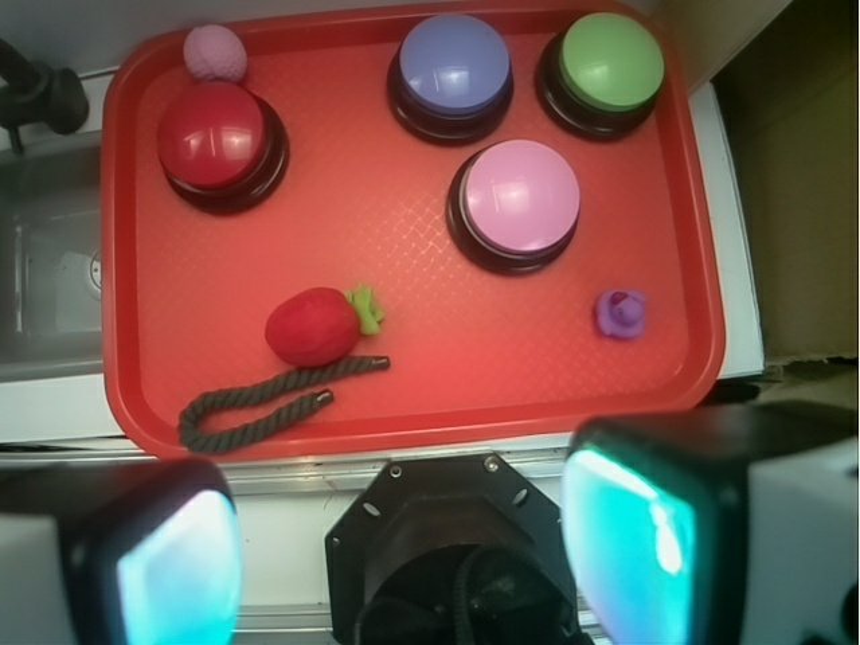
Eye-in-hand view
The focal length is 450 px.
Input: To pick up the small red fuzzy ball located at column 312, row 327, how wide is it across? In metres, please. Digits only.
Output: 0.054
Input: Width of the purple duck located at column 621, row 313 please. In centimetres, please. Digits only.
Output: 2.9
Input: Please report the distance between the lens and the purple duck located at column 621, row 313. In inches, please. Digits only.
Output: 11.0
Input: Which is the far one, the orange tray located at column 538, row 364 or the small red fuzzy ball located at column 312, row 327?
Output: orange tray
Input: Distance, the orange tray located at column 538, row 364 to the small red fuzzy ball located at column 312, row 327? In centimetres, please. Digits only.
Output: 14.9
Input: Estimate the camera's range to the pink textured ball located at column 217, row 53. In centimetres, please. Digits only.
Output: 27.5
